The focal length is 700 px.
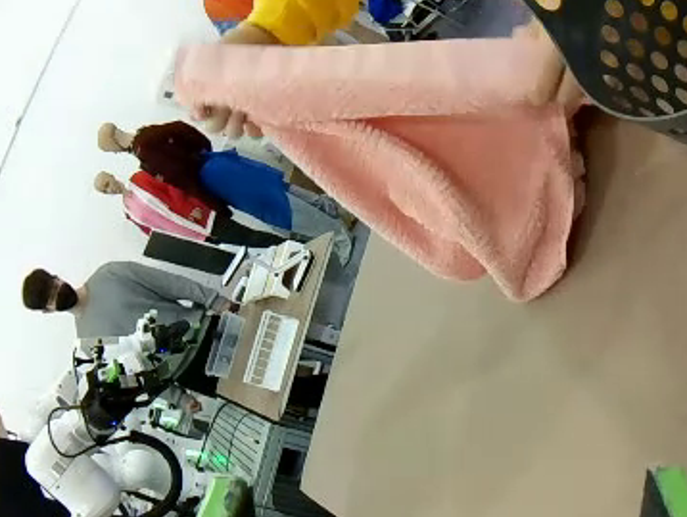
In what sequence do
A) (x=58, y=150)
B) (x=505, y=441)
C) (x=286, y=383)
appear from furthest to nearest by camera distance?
1. (x=58, y=150)
2. (x=286, y=383)
3. (x=505, y=441)

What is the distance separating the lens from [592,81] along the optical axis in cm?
38.4

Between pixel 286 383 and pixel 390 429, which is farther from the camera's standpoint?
pixel 286 383

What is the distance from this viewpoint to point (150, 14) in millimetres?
4313

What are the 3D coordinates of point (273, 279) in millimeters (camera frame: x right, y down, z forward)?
(-250, 73, 2455)

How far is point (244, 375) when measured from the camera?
2254 millimetres

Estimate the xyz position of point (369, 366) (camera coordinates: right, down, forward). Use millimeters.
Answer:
(40, 168, 1081)

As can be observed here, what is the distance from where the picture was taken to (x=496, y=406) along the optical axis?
0.710 metres

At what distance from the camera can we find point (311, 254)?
2.264m

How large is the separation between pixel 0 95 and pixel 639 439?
14.314 feet

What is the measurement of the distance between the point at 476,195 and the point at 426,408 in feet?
1.002

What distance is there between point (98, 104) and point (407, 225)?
386.7 centimetres

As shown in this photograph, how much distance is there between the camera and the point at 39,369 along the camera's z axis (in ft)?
12.685

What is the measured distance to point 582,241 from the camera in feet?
2.194

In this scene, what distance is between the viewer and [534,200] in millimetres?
690

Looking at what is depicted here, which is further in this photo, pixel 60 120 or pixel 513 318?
pixel 60 120

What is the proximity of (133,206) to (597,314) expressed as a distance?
11.418 ft

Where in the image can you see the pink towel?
(421, 156)
